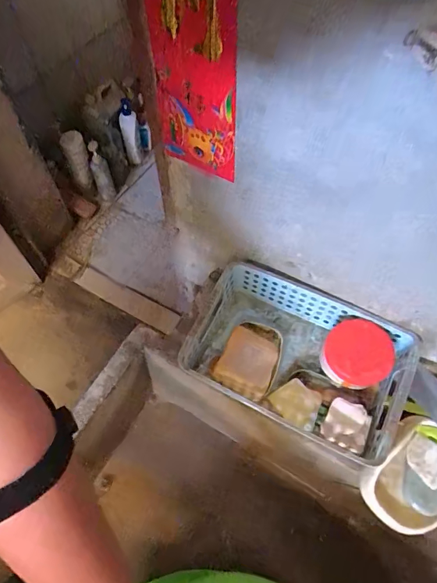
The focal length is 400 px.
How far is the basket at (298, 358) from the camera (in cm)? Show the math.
Opposite edges: (189, 331), (397, 424)
Real size ≈ 31.1 cm
Size in the image = √((397 - 189)² + (424 - 331)²) = 228 px
Distance = focal length · real size / size in the image = 400 · 31.1 / 228 = 54.6 cm
